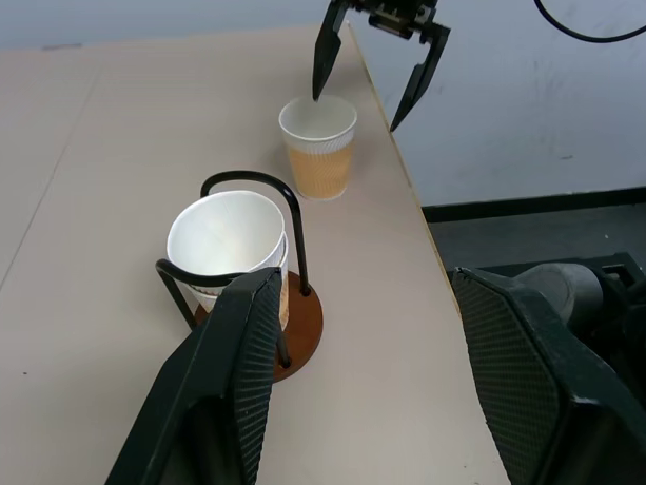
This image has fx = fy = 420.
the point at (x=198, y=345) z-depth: 68 millimeters
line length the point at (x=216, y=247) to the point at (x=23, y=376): 194 millimeters
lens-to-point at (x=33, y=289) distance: 371 millimeters
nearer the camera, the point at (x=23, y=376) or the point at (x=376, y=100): the point at (x=23, y=376)
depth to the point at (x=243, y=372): 67 millimeters
